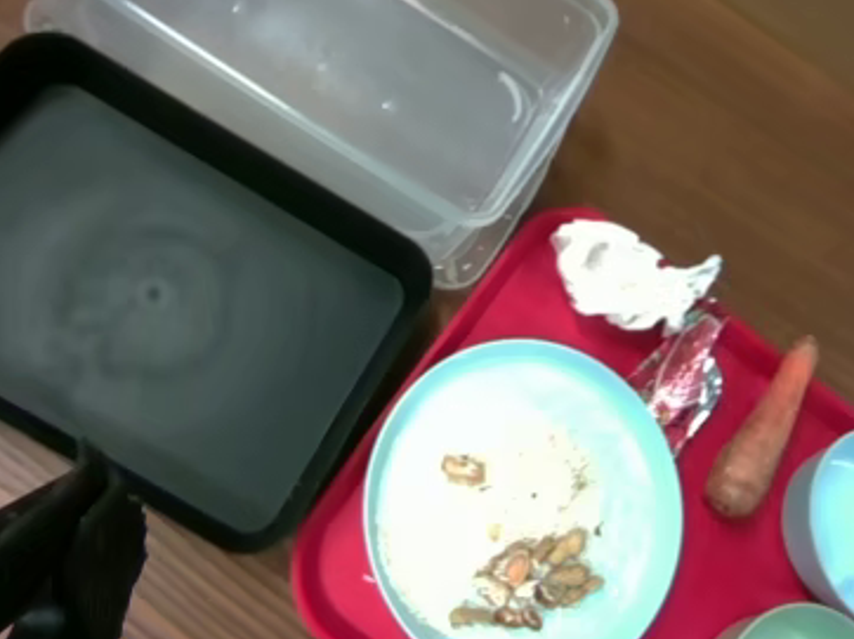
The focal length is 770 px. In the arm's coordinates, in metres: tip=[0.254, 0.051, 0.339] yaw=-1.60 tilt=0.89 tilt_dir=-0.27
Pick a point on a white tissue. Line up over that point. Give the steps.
White tissue: pixel (633, 291)
Where the gripper would land: (316, 544)
Offset right in the image ≈ 0.178 m
Offset up in the image ≈ 0.149 m
Image right, in the arm's axes = (cos(yaw), sin(yaw)) = (cos(-1.60), sin(-1.60)) = (-0.029, -1.000)
Image up, in the arm's axes = (-sin(yaw), cos(yaw)) = (1.000, -0.029)
Move = offset right * image right + offset up * image up = 0.178 * (-0.029, -1.000) + 0.149 * (1.000, -0.029) = (0.144, -0.182) m
New position = tip + move = (0.254, 0.051) + (0.144, -0.182) = (0.398, -0.131) m
Distance to move = sqrt(0.144^2 + (-0.182)^2) = 0.232 m
Already lined up (within 0.02 m)? 0.232 >= 0.02, so no
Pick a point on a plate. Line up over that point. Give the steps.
Plate: pixel (534, 383)
Where the gripper would land: (316, 544)
Offset right in the image ≈ 0.118 m
Offset up in the image ≈ 0.091 m
Image right, in the arm's axes = (cos(yaw), sin(yaw)) = (cos(-1.60), sin(-1.60)) = (-0.029, -1.000)
Image up, in the arm's axes = (-sin(yaw), cos(yaw)) = (1.000, -0.029)
Move = offset right * image right + offset up * image up = 0.118 * (-0.029, -1.000) + 0.091 * (1.000, -0.029) = (0.088, -0.121) m
New position = tip + move = (0.254, 0.051) + (0.088, -0.121) = (0.342, -0.070) m
Distance to move = sqrt(0.088^2 + (-0.121)^2) = 0.150 m
Already lined up (within 0.02 m)? 0.150 >= 0.02, so no
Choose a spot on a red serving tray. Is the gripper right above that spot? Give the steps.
Red serving tray: pixel (737, 581)
Where the gripper would land: (316, 544)
Offset right in the image ≈ 0.253 m
Offset up in the image ≈ -0.019 m
Image right, in the arm's axes = (cos(yaw), sin(yaw)) = (cos(-1.60), sin(-1.60)) = (-0.029, -1.000)
Image up, in the arm's axes = (-sin(yaw), cos(yaw)) = (1.000, -0.029)
Move = offset right * image right + offset up * image up = 0.253 * (-0.029, -1.000) + (-0.019) * (1.000, -0.029) = (-0.026, -0.252) m
New position = tip + move = (0.254, 0.051) + (-0.026, -0.252) = (0.228, -0.201) m
Distance to move = sqrt((-0.026)^2 + (-0.252)^2) = 0.253 m
Lined up (within 0.02 m)? 0.253 >= 0.02, so no
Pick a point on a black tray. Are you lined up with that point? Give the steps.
Black tray: pixel (76, 255)
Where the gripper would land: (316, 544)
Offset right in the image ≈ -0.146 m
Offset up in the image ≈ 0.147 m
Image right, in the arm's axes = (cos(yaw), sin(yaw)) = (cos(-1.60), sin(-1.60)) = (-0.029, -1.000)
Image up, in the arm's axes = (-sin(yaw), cos(yaw)) = (1.000, -0.029)
Move = offset right * image right + offset up * image up = -0.146 * (-0.029, -1.000) + 0.147 * (1.000, -0.029) = (0.151, 0.142) m
New position = tip + move = (0.254, 0.051) + (0.151, 0.142) = (0.405, 0.193) m
Distance to move = sqrt(0.151^2 + 0.142^2) = 0.207 m
Lined up (within 0.02 m)? 0.207 >= 0.02, so no
